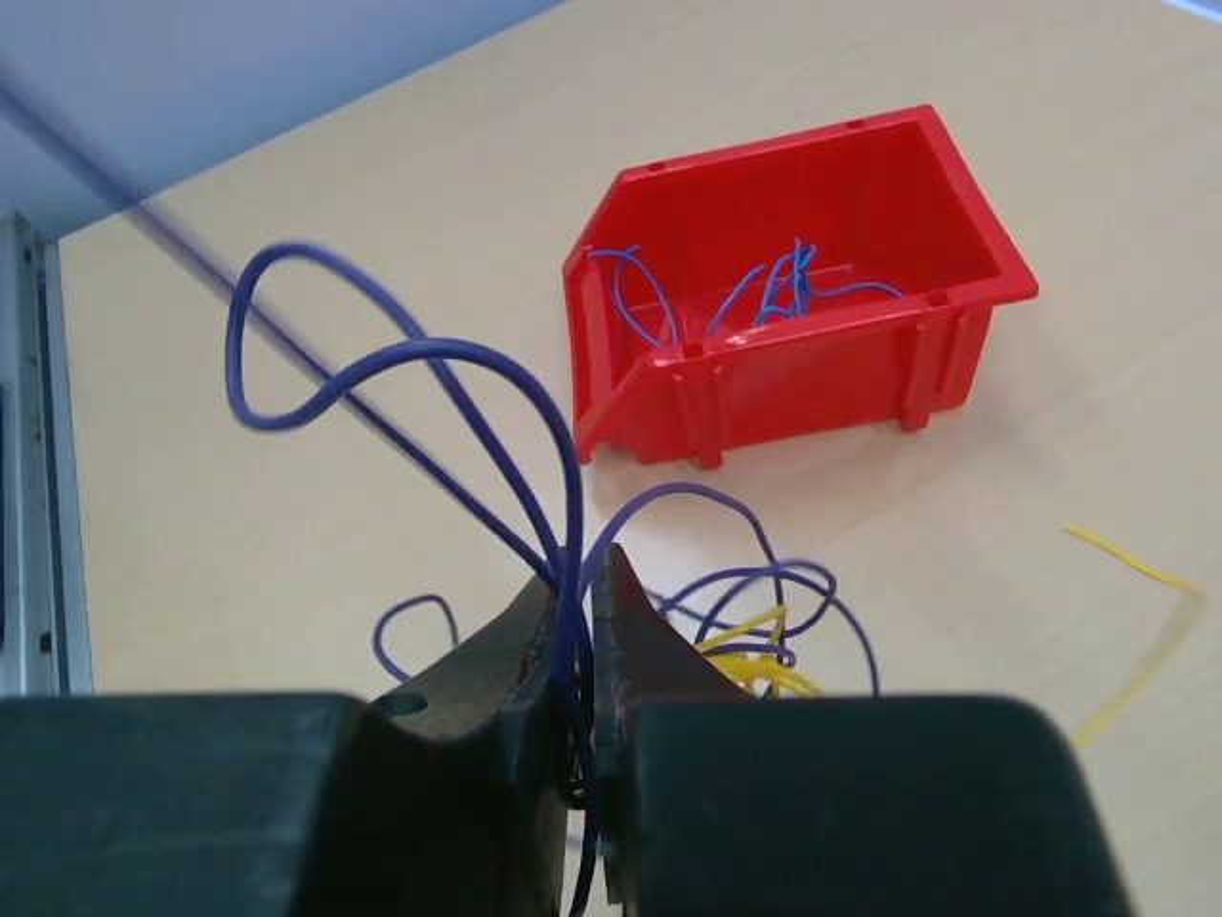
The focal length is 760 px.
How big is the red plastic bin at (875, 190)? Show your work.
Physical size ~ 18.4 cm
Edge pixels: (572, 341), (1014, 247)
Size in the image = sqrt((1014 - 572)**2 + (341 - 247)**2) = 452 px
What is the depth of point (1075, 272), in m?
0.359
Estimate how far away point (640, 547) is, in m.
0.323
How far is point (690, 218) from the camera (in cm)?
35.4
